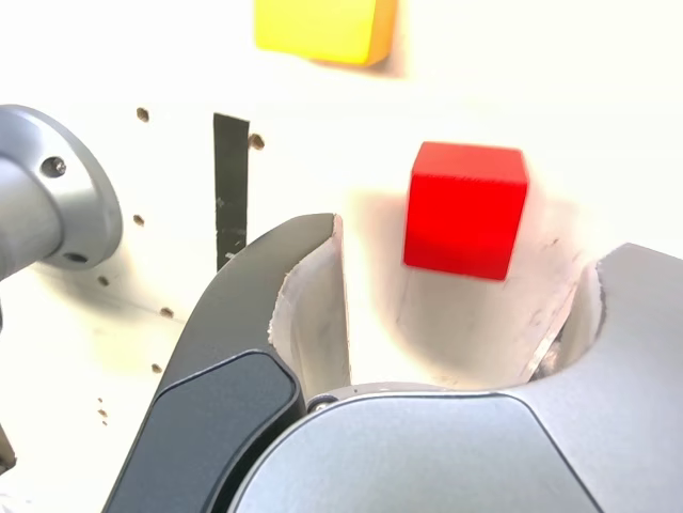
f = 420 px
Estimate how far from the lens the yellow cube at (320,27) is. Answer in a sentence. The distance between the lens and the yellow cube at (320,27) is 13.1 cm.
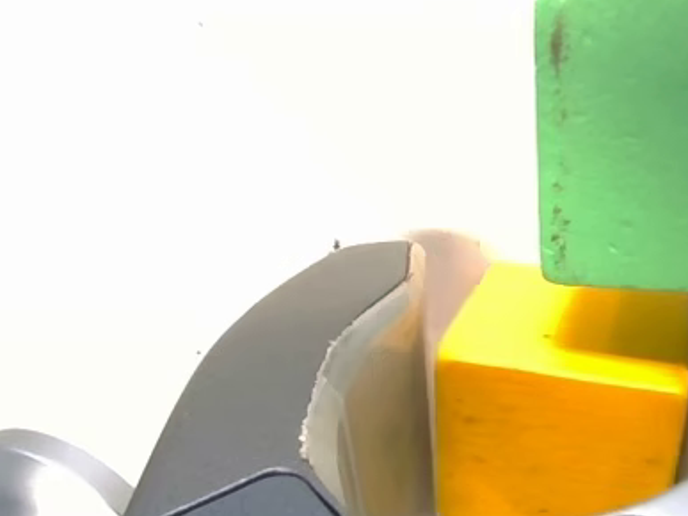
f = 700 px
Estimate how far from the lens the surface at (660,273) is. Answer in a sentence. The distance between the lens and the surface at (660,273) is 8.9 cm.
